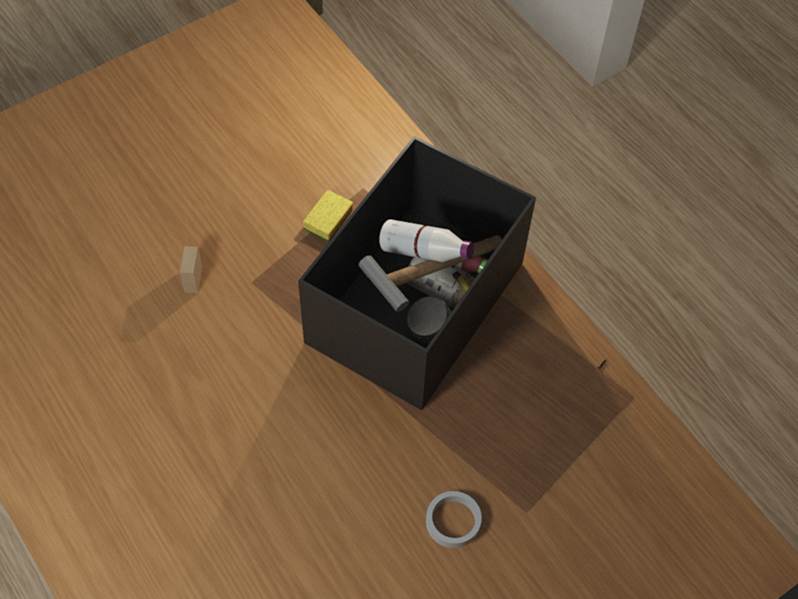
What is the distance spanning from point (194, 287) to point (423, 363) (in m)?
0.52

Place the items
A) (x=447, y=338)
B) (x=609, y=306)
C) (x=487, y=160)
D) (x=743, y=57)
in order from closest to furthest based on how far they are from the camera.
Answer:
(x=447, y=338) < (x=609, y=306) < (x=487, y=160) < (x=743, y=57)

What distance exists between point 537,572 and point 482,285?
0.51 m

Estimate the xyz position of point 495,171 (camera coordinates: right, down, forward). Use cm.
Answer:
(27.4, -36.5, 342.1)

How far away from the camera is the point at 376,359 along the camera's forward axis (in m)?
2.13

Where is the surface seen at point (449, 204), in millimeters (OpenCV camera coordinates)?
(98, -184, 2338)

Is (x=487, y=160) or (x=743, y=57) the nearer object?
(x=487, y=160)

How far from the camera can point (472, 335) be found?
226.8 centimetres

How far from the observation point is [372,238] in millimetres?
2296

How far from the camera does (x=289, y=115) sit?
2.54 m

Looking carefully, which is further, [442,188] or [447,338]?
[442,188]

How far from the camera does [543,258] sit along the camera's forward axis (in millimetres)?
3271

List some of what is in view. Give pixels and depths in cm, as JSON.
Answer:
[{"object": "battery", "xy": [460, 280], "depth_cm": 223.1}, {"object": "can", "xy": [426, 318], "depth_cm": 223.4}]

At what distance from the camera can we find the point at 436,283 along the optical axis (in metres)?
2.25

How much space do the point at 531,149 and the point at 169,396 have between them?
1620 millimetres

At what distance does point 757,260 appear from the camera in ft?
10.78

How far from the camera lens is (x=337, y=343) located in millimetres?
2173

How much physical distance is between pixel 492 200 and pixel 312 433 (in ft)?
1.79
